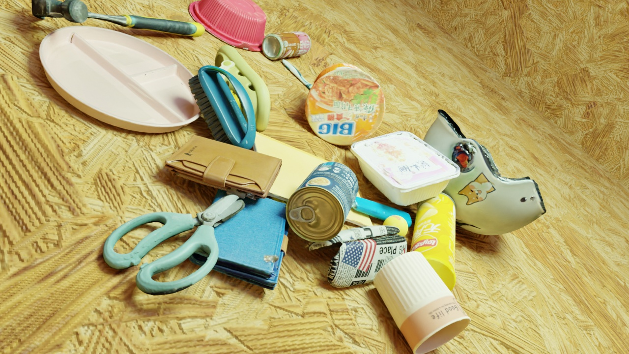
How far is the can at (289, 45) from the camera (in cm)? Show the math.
Edges: (261, 47), (311, 43)
Physical size across the view ≈ 11.7 cm
Size in the image = √((311 − 261)² + (47 − 43)²) = 50 px
Focal length ≈ 450 px
Distance = focal length × physical size ÷ size in the image = 450 × 11.7 ÷ 50 = 105.3 cm
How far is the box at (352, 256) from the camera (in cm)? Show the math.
Edges: (327, 275), (406, 241)
Physical size across the view ≈ 12.0 cm
Size in the image = √((406 − 327)² + (275 − 241)²) = 86 px
Distance = focal length × physical size ÷ size in the image = 450 × 12.0 ÷ 86 = 62.8 cm
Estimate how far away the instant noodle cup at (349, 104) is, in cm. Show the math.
Edges: (344, 63), (344, 145)
Physical size across the view ≈ 16.1 cm
Size in the image = 145 − 63 = 82 px
Distance = focal length × physical size ÷ size in the image = 450 × 16.1 ÷ 82 = 88.4 cm
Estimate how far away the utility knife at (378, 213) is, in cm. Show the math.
Edges: (354, 202), (411, 221)
Physical size across the view ≈ 10.1 cm
Size in the image = √((411 − 354)² + (221 − 202)²) = 60 px
Distance = focal length × physical size ÷ size in the image = 450 × 10.1 ÷ 60 = 75.8 cm
